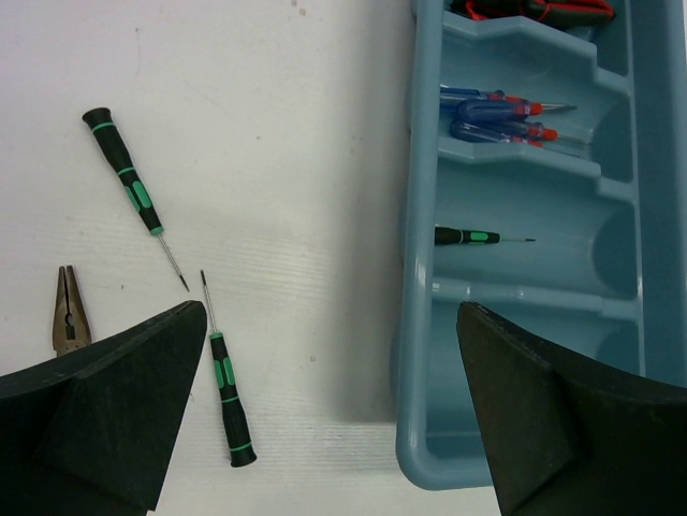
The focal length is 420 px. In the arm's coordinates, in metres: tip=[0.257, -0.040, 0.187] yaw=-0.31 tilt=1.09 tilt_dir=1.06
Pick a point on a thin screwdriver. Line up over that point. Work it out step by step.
Thin screwdriver: pixel (444, 235)
Where the gripper would land: (255, 324)
Error right in the image ≈ 0.163 m
Error up in the image ≈ 0.078 m
Image right, in the arm's axes = (cos(yaw), sin(yaw)) = (cos(-0.31), sin(-0.31)) = (0.952, -0.305)
Image up, in the arm's axes = (-sin(yaw), cos(yaw)) = (0.305, 0.952)
Move = error right × image right + error up × image up = 0.163 × (0.952, -0.305) + 0.078 × (0.305, 0.952) = (0.179, 0.025) m
New position = tip + move = (0.257, -0.040) + (0.179, 0.025) = (0.436, -0.015) m
Length of the move = √(0.179² + 0.025²) = 0.181 m
Lined up to begin with (within 0.02 m)? 0.181 ≥ 0.02, so no
